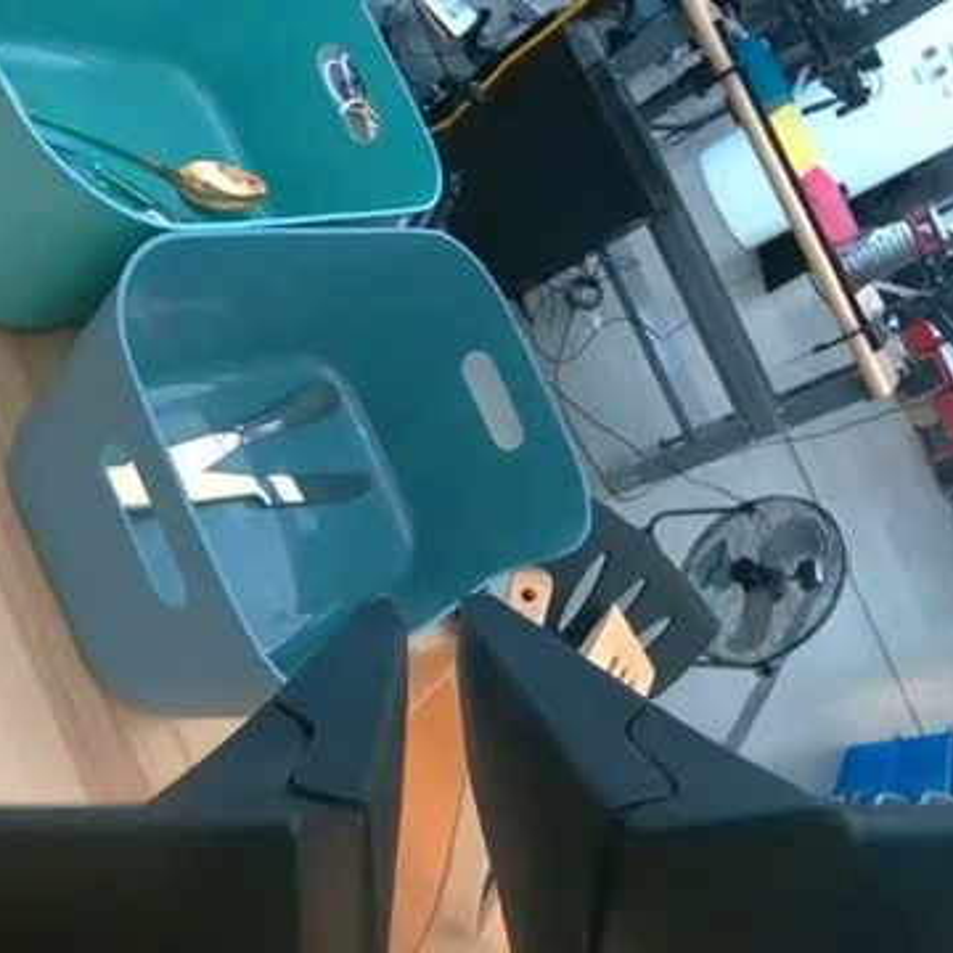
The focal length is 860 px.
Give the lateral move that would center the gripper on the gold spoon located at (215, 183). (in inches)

3.8 inches left

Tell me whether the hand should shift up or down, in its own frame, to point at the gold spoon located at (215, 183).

up

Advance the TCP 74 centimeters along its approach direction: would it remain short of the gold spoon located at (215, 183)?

no

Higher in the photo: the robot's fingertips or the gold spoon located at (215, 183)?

the gold spoon located at (215, 183)

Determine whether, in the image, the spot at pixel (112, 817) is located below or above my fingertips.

below

